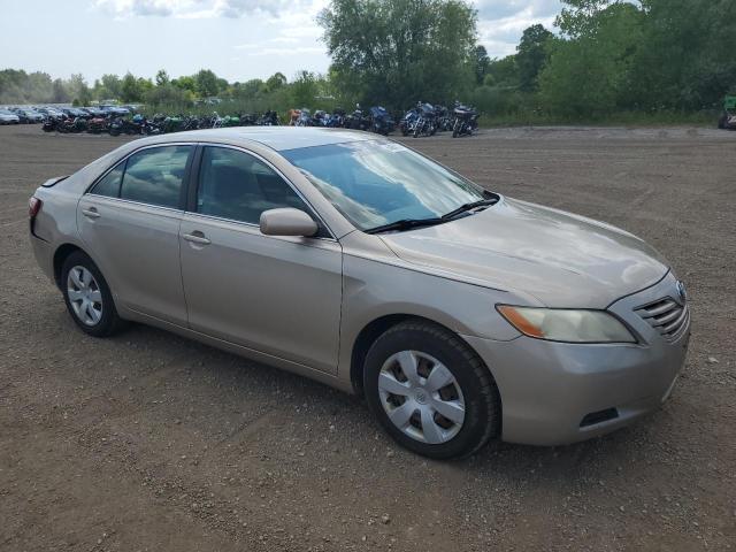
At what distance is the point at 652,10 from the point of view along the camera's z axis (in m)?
31.8

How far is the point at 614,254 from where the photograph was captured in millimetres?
3330

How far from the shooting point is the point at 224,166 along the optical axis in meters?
3.96

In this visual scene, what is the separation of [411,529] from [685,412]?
183 cm

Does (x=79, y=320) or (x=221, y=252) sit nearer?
(x=221, y=252)

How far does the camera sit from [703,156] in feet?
46.5

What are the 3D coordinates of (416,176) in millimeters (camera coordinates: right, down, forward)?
(312, -636, 4074)

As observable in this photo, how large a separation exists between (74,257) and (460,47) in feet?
113

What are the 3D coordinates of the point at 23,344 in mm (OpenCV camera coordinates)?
(-2631, 523, 4871)

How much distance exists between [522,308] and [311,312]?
116cm

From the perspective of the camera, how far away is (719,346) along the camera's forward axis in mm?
4375

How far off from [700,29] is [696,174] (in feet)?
74.2

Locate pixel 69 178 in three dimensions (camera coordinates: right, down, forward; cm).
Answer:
(-234, -76, 501)

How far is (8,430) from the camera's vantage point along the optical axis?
3.65m

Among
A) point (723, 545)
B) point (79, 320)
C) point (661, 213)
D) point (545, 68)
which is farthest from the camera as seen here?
point (545, 68)

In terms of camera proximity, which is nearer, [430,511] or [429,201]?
[430,511]

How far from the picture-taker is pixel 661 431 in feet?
11.1

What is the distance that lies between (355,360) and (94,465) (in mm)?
1442

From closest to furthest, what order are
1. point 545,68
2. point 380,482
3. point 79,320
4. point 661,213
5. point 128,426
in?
point 380,482 → point 128,426 → point 79,320 → point 661,213 → point 545,68

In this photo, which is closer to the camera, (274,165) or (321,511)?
(321,511)

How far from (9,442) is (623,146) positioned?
1708 cm

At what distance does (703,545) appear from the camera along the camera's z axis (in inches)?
103

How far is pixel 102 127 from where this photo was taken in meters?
35.7
